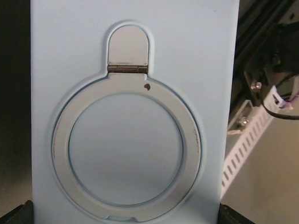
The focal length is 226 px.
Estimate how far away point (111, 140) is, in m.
0.084
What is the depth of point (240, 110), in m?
0.309
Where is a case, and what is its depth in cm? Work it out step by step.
Position in the image: (132, 114)
Edge pixels: (32, 137), (225, 137)
Size in pixels = 225 - 32 = 193 px
Physical size: about 7.3 cm
Depth = focal length * physical size / size in pixels = 226 * 7.3 / 193 = 8.5 cm
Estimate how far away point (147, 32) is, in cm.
7.9
